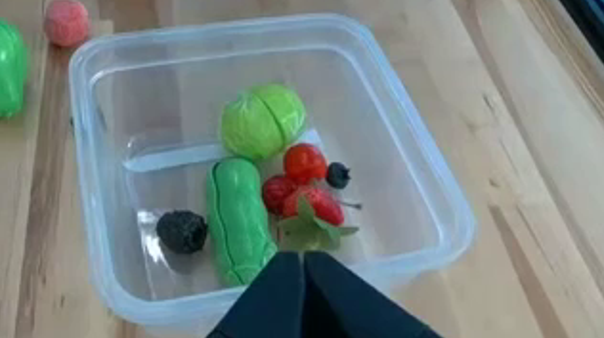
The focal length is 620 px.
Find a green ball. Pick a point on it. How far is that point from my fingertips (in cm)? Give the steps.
Where the fingertips would meet: at (309, 278), depth ≈ 10.9 cm
Green ball: at (264, 115), depth ≈ 35.7 cm
Forward = object depth - fingertip depth = 35.7 - 10.9 = 24.8 cm
Right of the fingertips ≈ -0.2 cm
Down from the fingertips ≈ -5.1 cm
Straight-line distance = √(forward² + right² + down²) = √(24.8² + (-0.2)² + (-5.1)²) = 25.3 cm
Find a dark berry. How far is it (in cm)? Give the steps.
Pixel: (180, 226)
Edges: (157, 232), (207, 232)
Size in the image = 207 - 157 = 50 px
Actual size ≈ 2.6 cm
Distance = focal length × actual size / size in the image = 620 × 2.6 / 50 = 32.2 cm
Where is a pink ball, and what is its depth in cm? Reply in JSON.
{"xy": [65, 10], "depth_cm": 41.6}
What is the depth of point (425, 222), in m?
0.315
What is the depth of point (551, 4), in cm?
51.2
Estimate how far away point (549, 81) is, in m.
0.453
